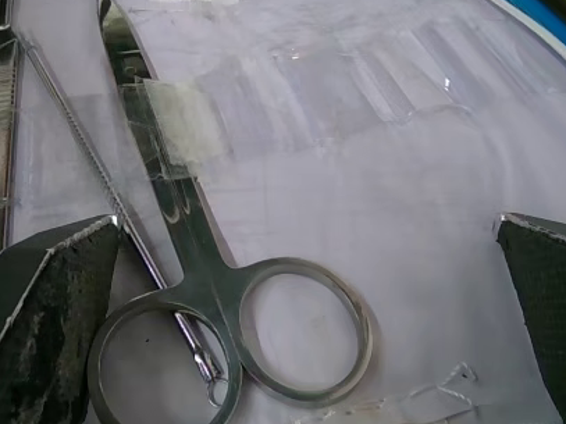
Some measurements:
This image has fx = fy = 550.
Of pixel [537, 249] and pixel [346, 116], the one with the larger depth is pixel [346, 116].
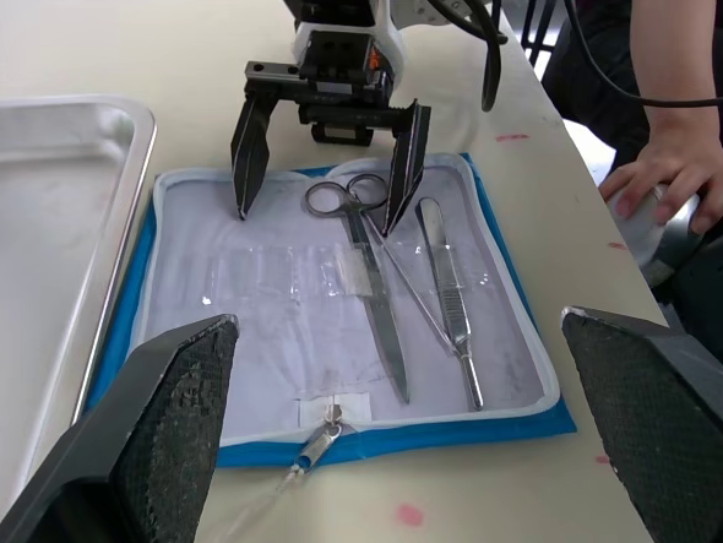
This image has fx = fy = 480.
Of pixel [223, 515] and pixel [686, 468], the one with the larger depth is pixel [223, 515].
